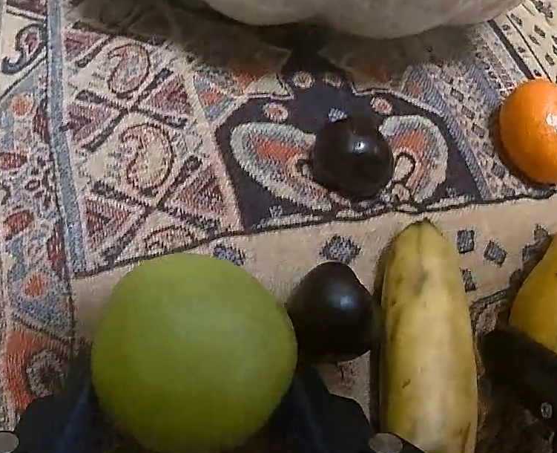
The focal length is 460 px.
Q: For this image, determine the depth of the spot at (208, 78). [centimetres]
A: 17 centimetres
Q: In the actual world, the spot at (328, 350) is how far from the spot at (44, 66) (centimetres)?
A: 15 centimetres
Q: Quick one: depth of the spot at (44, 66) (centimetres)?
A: 16 centimetres
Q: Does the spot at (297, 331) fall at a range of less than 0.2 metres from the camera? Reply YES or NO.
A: YES
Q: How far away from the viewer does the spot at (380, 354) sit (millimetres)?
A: 129 millimetres
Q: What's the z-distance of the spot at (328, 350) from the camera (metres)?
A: 0.12 metres
